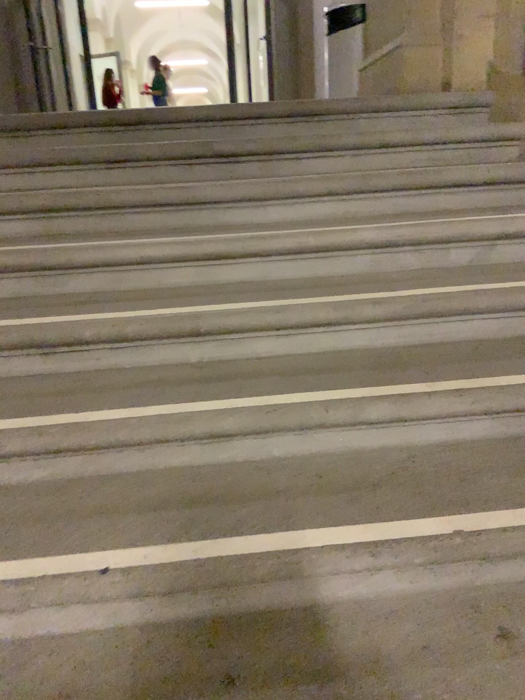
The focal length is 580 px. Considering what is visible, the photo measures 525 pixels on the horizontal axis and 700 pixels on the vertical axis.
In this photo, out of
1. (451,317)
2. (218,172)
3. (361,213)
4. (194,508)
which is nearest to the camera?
(194,508)

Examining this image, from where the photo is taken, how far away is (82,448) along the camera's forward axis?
1316 millimetres

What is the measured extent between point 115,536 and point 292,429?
46cm

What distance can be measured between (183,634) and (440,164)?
1.96 meters

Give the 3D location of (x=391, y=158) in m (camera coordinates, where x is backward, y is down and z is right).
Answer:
(-2.35, -0.74, 0.52)

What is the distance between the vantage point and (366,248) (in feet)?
6.27

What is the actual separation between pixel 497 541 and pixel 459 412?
0.34 meters

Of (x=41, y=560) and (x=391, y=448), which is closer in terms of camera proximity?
(x=41, y=560)

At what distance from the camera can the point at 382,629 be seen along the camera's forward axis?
3.56ft

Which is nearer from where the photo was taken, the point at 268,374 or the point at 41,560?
the point at 41,560

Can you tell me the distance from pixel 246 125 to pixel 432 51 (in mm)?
989

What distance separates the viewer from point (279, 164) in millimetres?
2293

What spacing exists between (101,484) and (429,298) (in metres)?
1.01

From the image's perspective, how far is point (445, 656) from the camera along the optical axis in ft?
3.35

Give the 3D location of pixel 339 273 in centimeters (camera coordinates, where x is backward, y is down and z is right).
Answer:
(-181, -21, 24)

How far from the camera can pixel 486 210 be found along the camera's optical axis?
83.9 inches

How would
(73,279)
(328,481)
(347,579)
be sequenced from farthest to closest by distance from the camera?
(73,279), (328,481), (347,579)

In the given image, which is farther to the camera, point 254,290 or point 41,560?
point 254,290

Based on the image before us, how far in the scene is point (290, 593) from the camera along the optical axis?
1.14 meters

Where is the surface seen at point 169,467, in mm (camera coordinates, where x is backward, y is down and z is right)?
(-1356, 292, -214)

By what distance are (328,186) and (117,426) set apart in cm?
134

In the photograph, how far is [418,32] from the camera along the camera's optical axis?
9.02 ft

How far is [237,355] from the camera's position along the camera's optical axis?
1612 mm
